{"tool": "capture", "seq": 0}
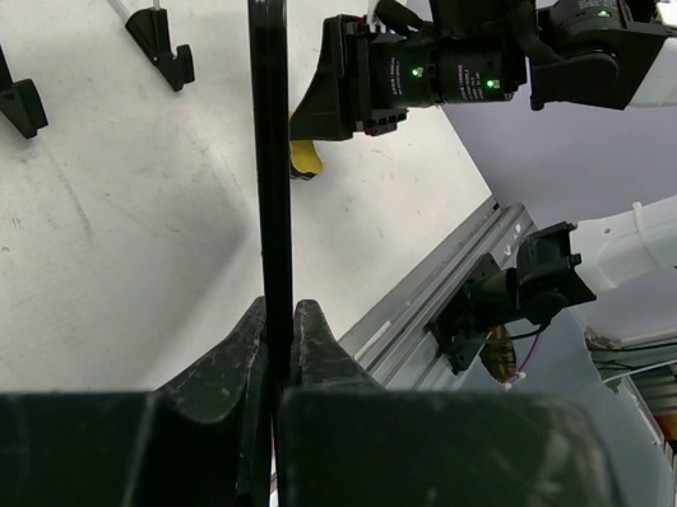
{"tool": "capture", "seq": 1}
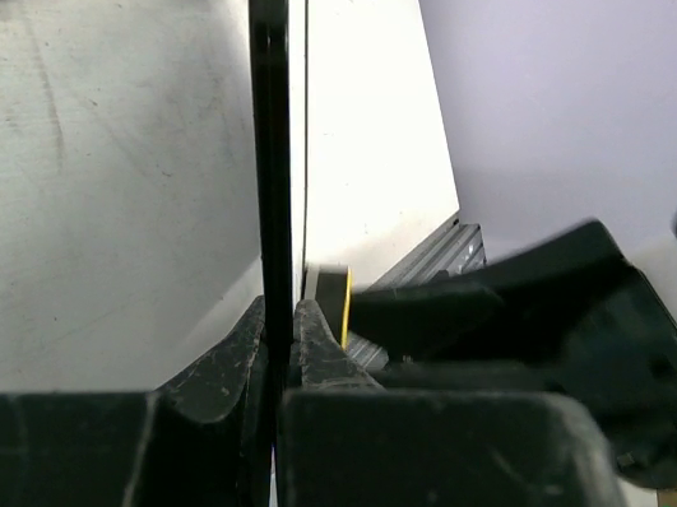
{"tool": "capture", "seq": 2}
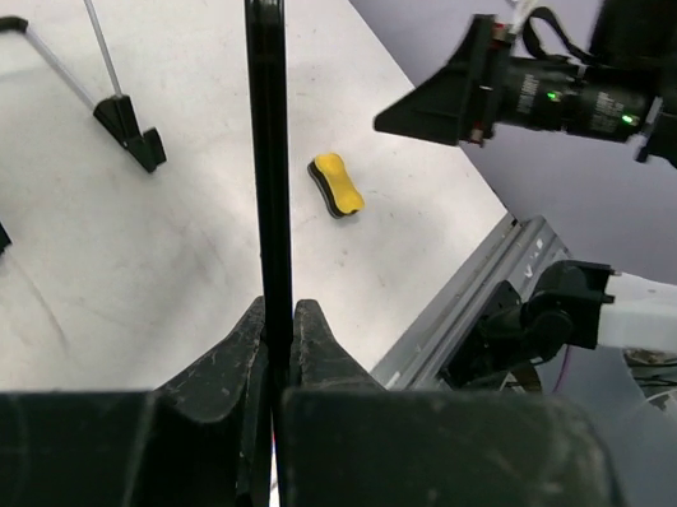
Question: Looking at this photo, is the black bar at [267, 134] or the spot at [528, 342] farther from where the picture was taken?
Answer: the spot at [528, 342]

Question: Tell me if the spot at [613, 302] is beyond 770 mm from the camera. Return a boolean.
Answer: false

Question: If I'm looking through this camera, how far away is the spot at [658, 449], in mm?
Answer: approx. 750 mm

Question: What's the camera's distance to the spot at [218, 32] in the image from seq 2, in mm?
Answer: approx. 555 mm

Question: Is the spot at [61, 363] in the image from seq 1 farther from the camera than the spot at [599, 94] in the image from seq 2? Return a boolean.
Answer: false

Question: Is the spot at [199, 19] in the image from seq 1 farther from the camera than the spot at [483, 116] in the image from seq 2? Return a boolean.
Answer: false

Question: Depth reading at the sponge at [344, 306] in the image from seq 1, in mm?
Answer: approx. 179 mm

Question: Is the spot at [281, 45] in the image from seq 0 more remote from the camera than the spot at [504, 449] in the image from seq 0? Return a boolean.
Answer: true

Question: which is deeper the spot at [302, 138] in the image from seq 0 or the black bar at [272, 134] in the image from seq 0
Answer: the spot at [302, 138] in the image from seq 0

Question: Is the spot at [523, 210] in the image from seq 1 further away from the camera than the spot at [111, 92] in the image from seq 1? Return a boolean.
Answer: true

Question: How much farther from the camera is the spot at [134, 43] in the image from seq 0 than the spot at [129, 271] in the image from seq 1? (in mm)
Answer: 157 mm

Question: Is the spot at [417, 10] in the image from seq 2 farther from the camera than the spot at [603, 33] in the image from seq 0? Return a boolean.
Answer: true

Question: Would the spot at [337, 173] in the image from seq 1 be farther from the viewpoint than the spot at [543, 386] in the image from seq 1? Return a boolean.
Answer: true

